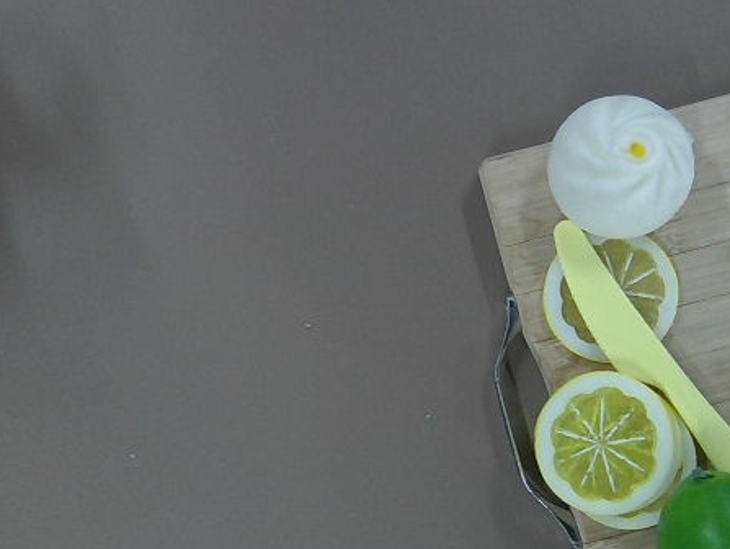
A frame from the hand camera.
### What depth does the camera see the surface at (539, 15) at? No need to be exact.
about 36 centimeters

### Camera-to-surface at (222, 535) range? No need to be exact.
about 35 centimeters

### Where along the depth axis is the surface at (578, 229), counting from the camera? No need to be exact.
about 33 centimeters

